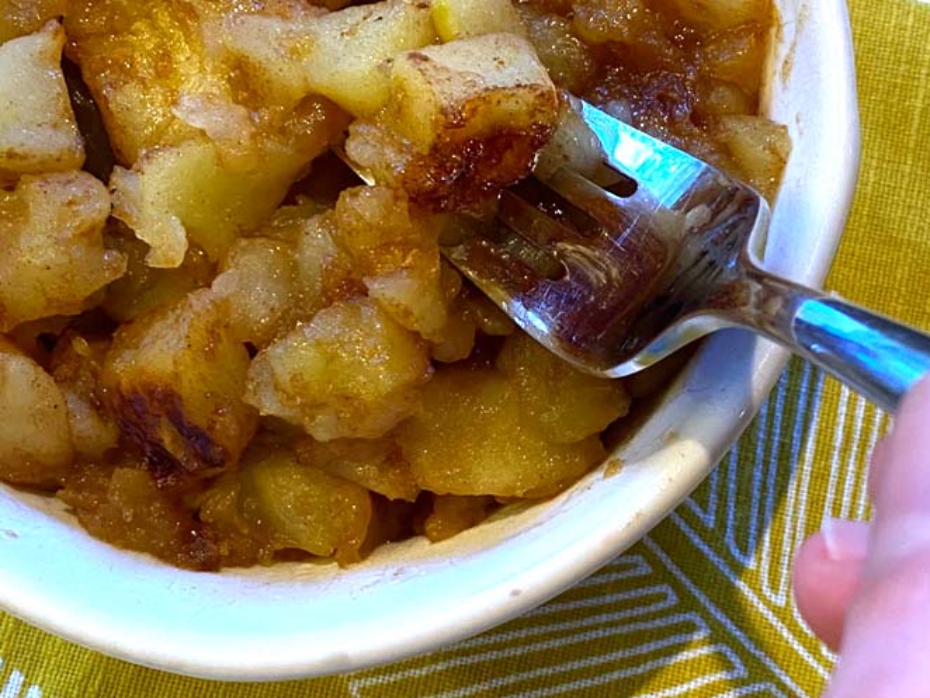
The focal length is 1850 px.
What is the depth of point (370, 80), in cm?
19.7
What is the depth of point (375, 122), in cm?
19.8
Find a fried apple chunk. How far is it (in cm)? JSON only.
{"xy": [215, 186], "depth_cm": 20.2}
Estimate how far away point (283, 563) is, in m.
0.210
